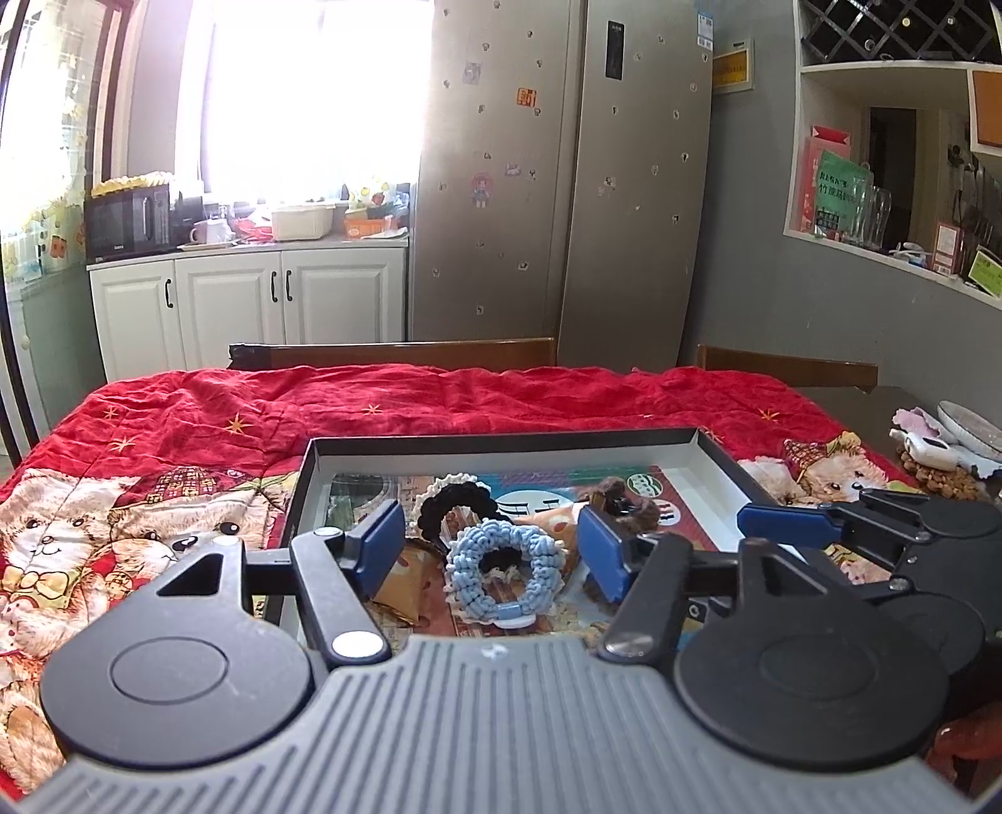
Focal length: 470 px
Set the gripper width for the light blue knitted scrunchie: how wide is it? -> approximately 6.0 cm
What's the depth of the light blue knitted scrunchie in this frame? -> approximately 24.8 cm
